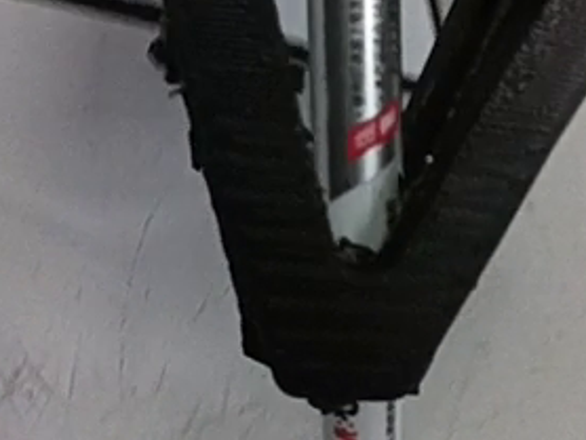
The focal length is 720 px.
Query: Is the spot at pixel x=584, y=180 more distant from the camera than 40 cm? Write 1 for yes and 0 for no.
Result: 0
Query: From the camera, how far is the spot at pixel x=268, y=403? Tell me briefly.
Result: That's 28.0 cm.
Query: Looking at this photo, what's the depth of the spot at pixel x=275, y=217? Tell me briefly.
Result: 7.2 cm, roughly.
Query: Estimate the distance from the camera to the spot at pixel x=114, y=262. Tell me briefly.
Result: Approximately 33.5 cm.
